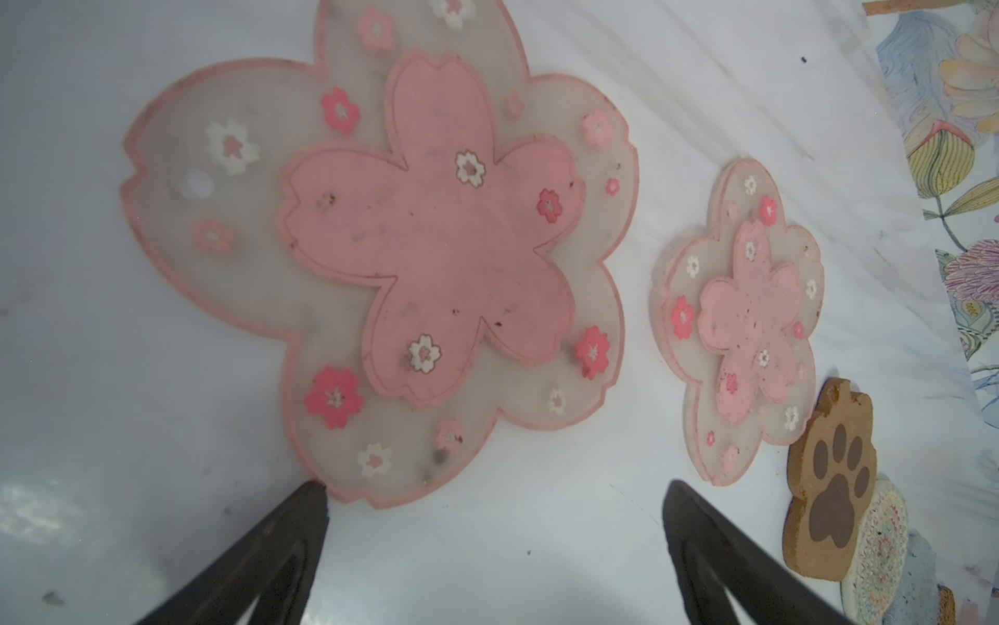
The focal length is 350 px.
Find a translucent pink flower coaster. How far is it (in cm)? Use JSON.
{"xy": [383, 202], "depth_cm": 10.2}
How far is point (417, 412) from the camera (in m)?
0.108
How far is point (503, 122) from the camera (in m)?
0.119
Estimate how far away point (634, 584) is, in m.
0.155
